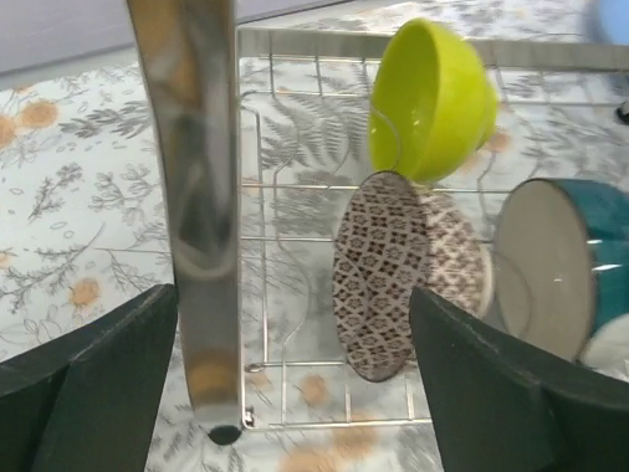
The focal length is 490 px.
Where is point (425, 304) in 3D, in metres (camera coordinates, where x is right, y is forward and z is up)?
(0.030, 0.134, -0.019)

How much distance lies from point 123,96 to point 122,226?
12.4 cm

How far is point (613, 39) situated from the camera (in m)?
0.50

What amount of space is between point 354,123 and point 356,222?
0.18m

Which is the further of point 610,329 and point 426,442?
point 426,442

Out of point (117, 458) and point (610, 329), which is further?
point (610, 329)

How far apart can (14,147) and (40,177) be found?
0.04 meters

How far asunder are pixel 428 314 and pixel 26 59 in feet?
1.46

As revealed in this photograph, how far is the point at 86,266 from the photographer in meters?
0.34

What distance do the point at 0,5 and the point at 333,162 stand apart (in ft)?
0.97

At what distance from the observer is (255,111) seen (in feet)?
1.38

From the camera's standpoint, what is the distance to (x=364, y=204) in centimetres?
27.1

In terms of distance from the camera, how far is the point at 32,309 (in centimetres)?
32.6

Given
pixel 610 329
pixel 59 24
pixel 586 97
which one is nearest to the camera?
pixel 610 329

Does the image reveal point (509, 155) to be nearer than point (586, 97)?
Yes

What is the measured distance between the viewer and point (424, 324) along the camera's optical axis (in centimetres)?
13.5

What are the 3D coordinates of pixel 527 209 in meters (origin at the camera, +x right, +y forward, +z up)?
(0.123, 0.284, 0.015)

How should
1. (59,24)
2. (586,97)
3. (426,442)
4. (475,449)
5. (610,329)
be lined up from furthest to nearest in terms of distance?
(586,97), (59,24), (426,442), (610,329), (475,449)

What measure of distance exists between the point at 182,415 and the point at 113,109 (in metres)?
0.25

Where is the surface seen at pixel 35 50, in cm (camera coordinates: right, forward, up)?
(-24.6, 41.8, 16.4)

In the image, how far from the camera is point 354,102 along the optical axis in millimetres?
437

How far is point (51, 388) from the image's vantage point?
75 millimetres

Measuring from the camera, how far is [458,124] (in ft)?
0.86
